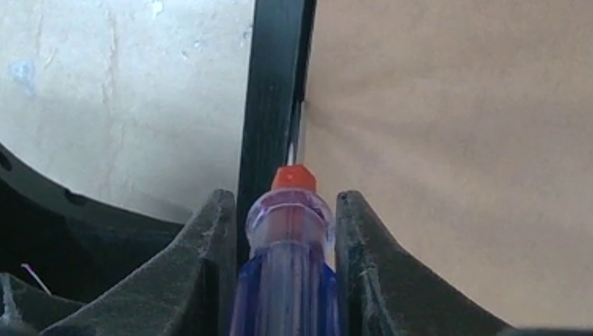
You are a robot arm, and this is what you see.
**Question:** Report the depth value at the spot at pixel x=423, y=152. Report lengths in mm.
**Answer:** Estimated at 226 millimeters.

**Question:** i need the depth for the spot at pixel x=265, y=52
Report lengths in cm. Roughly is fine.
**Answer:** About 23 centimeters from the camera.

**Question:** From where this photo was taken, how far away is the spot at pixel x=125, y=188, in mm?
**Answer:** About 312 millimeters.

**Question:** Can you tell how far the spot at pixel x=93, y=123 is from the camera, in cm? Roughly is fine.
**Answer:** I'd say 31 centimeters.

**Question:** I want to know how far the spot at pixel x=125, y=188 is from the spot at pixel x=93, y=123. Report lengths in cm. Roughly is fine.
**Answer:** Straight line: 3 centimeters.

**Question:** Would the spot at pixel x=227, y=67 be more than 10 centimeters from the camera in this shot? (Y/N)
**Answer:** Y

